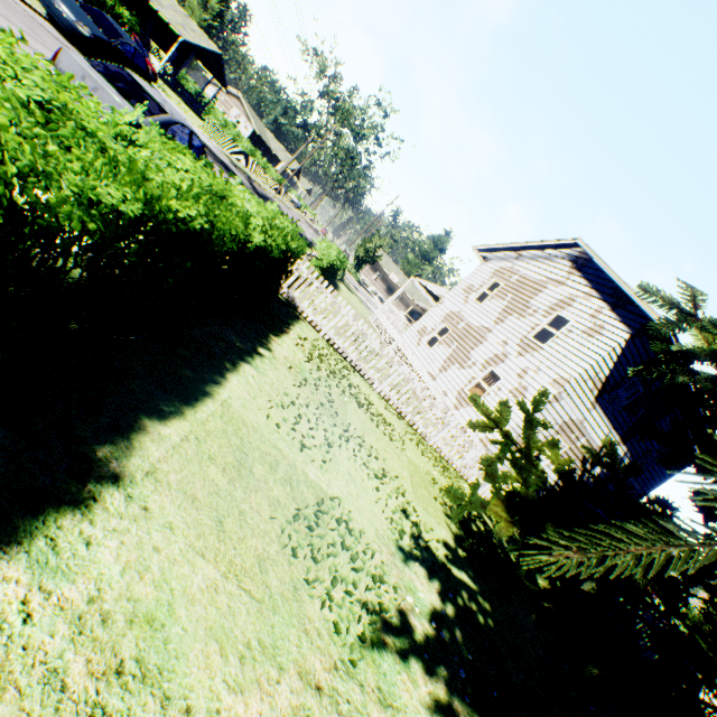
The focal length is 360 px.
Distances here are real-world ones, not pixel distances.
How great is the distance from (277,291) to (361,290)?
3525cm

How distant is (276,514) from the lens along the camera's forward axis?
148 inches

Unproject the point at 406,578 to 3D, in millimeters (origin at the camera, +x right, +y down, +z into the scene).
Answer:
(642, 2970, 4836)

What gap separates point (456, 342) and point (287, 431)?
1463 cm

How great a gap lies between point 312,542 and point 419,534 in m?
2.80

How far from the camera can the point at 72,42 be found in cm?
1411

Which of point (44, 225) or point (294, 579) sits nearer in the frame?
point (44, 225)

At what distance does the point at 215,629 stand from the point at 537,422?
3.20m

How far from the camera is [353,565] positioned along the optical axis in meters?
4.16

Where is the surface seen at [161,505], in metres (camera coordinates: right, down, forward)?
(-1.55, 1.16, 2.82)

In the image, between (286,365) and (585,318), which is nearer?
(286,365)

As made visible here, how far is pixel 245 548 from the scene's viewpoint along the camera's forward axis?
10.3ft

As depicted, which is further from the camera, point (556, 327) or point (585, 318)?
point (556, 327)

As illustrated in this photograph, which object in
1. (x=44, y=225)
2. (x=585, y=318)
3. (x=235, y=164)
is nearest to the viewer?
(x=44, y=225)

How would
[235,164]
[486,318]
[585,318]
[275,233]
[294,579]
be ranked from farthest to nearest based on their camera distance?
[235,164] > [486,318] > [585,318] > [275,233] > [294,579]

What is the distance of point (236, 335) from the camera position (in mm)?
6234

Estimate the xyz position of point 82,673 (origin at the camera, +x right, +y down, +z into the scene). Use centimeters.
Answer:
(-140, 160, 182)

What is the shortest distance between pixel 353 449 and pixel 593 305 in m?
12.6

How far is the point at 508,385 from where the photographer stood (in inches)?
574

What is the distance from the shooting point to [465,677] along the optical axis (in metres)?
4.29

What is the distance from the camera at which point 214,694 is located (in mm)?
2193

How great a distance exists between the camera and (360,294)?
3850cm

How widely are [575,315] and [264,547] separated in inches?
593
